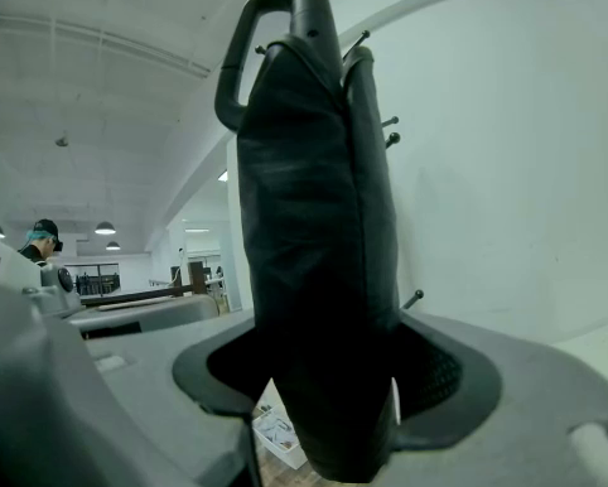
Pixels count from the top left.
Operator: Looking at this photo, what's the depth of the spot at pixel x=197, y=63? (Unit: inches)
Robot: 66.9 inches
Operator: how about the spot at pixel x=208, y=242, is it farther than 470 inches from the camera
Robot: no
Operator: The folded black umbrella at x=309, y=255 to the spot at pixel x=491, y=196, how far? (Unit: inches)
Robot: 26.4 inches
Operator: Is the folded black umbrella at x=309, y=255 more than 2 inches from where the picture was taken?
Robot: yes
